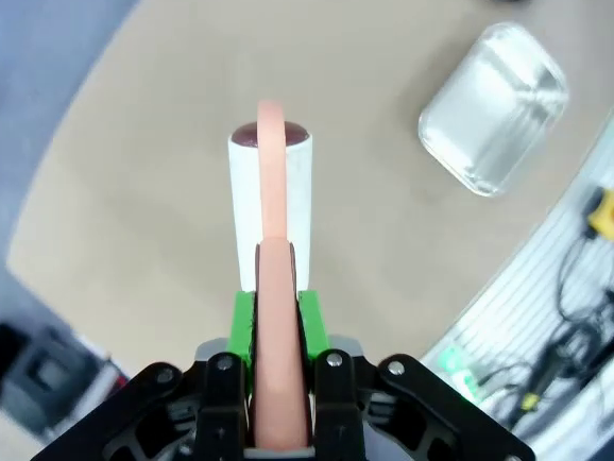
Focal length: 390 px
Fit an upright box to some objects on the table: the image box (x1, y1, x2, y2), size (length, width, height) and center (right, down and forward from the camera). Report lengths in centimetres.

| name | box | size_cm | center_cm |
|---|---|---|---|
| clear plastic container | [419, 22, 568, 197] | [18.8, 12.5, 5.6] | [22.6, -14.1, 40.3] |

